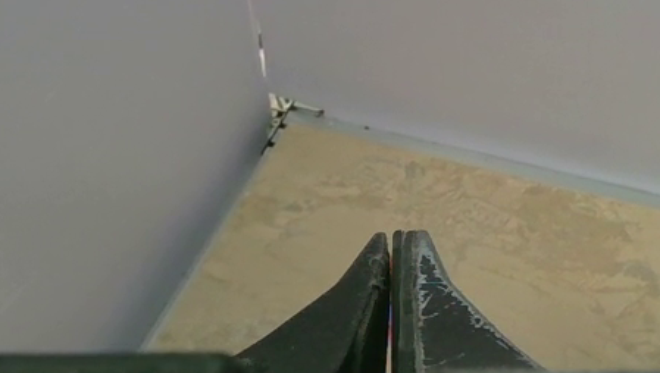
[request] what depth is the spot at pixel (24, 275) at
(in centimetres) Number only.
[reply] 45.1
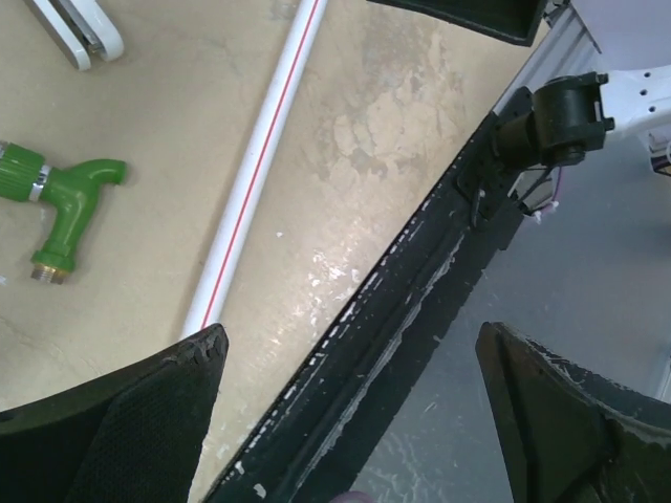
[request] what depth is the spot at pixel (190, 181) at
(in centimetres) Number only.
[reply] 40.9
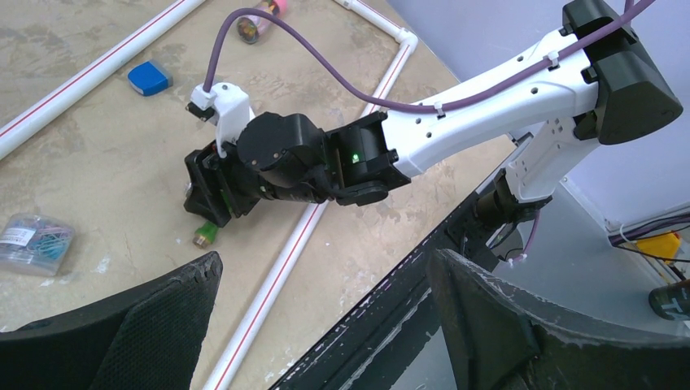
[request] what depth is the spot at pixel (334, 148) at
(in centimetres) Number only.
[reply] 36.8
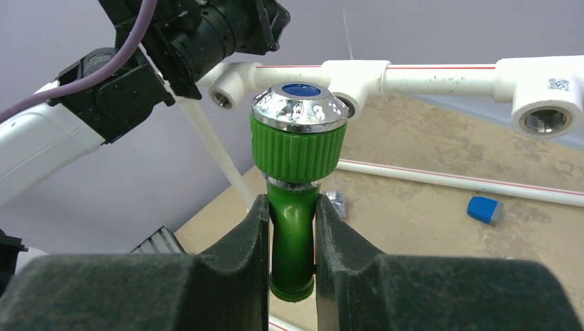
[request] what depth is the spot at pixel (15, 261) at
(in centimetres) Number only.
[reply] 34.5
